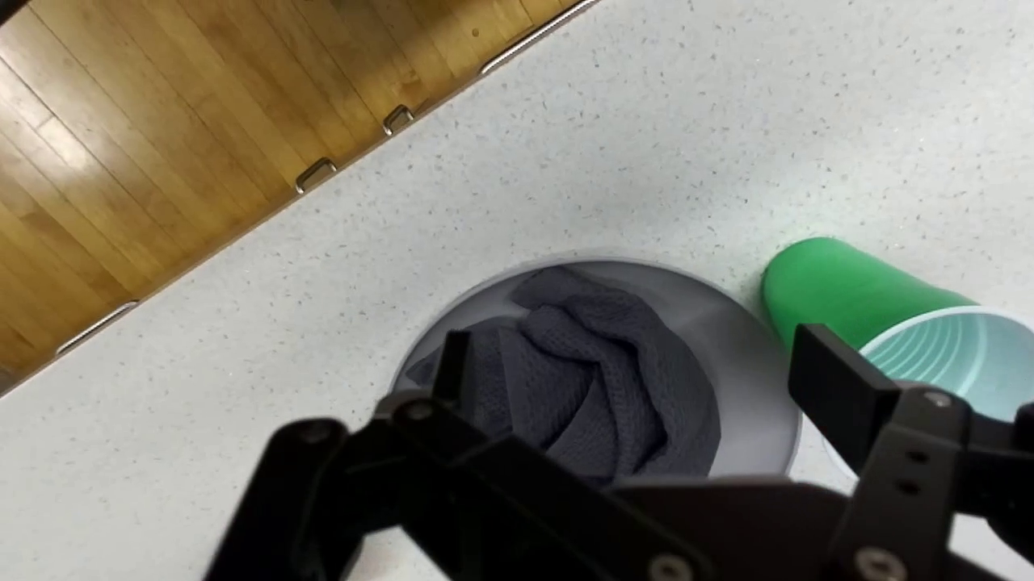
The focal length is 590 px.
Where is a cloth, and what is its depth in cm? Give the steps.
Position in the image: (590, 384)
Edges: (473, 325), (719, 435)
Size in the image = sqrt((719 - 473)**2 + (435 - 325)**2) = 269 px
Physical size ~ 15.9 cm
Distance = focal length * physical size / size in the image = 590 * 15.9 / 269 = 34.9 cm
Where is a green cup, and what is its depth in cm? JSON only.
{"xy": [942, 341], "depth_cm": 27.8}
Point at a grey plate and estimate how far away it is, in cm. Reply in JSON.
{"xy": [737, 349], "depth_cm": 36.1}
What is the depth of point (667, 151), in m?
0.31
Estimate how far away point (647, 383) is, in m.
0.31
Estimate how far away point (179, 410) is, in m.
0.39
